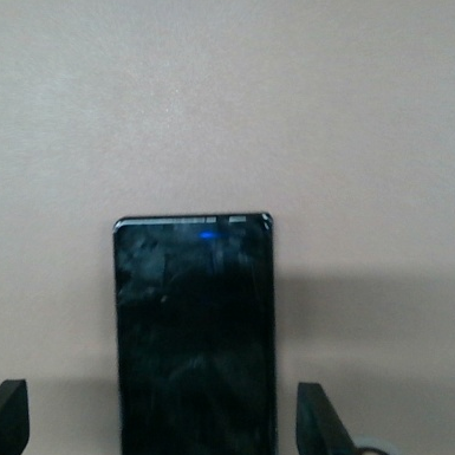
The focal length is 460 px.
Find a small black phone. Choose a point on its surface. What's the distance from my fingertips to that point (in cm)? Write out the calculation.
Where the fingertips would meet: pixel (166, 394), depth ≈ 16.4 cm
Small black phone: pixel (195, 305), depth ≈ 19.8 cm
Ahead = object depth − fingertip depth = 19.8 − 16.4 = 3.4 cm
Right of the fingertips ≈ 1.0 cm
Down from the fingertips ≈ -2.6 cm
Distance = √(ahead² + right² + down²) = √(3.4² + 1.0² + (-2.6)²) = 4.4 cm
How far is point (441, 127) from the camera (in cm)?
20.4
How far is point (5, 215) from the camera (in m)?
0.211
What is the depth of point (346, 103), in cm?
20.5
